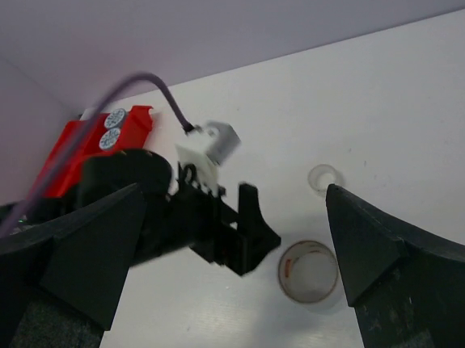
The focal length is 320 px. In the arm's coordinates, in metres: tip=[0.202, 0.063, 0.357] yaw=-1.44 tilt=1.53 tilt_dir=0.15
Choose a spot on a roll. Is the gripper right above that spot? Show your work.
Roll: at (308, 271)
Going straight down, the gripper lands at: (358, 317)
Error right in the image ~ -0.057 m
Error up in the image ~ 0.064 m
Image right, in the arm's axes = (cos(yaw), sin(yaw)) = (cos(-1.44), sin(-1.44)) = (0.130, -0.991)
Image up, in the arm's axes = (-sin(yaw), cos(yaw)) = (0.991, 0.130)
Move = error right * image right + error up * image up = -0.057 * (0.130, -0.991) + 0.064 * (0.991, 0.130) = (0.056, 0.065) m
Target = tip + move = (0.202, 0.063) + (0.056, 0.065) = (0.258, 0.128) m
Distance to move = sqrt(0.056**2 + 0.065**2) = 0.086 m
Lined up (within 0.02 m)? 0.086 >= 0.02, so no
